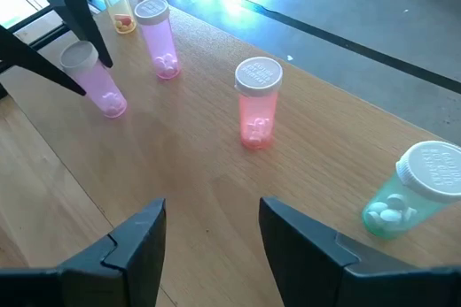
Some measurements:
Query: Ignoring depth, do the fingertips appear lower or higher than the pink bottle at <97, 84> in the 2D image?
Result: lower
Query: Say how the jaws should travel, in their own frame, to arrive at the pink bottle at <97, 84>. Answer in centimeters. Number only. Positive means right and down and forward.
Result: (-8, -3, 13)
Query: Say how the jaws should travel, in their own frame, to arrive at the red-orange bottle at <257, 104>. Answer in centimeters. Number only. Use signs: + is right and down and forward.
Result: (3, -3, 7)
